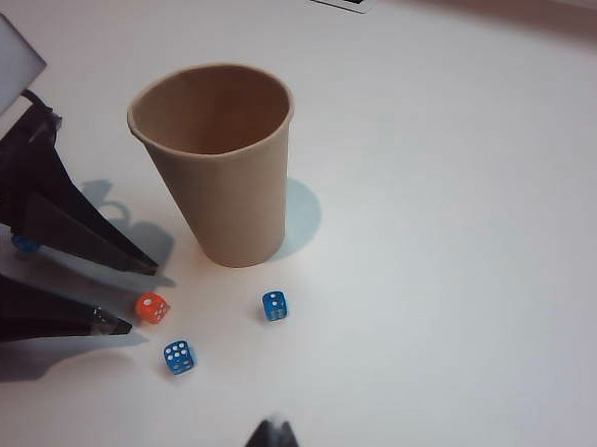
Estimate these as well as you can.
Operator: Along the viewing direction, how far away is the blue die near x=275, y=304 in cm? Leave out the unit.
Robot: 24.3
Operator: Along the viewing direction, how far away is the cup near x=212, y=122 in cm? Leave out the unit.
Robot: 25.9
Operator: Along the viewing direction, how far away is the orange die near x=153, y=307 in cm? Leave out the unit.
Robot: 24.8
Operator: To point the jaws dead-on at the cup near x=212, y=122, how much should they move horizontally and vertically in the gripper's own frame in cm?
Robot: left by 5.4 / up by 0.4
Operator: Please say if the blue die near x=275, y=304 is on the left or right of the tool.
Robot: left
Operator: Lateral offset, tool tip to the orange die near x=153, y=307 in cm?
Robot: left by 8.2
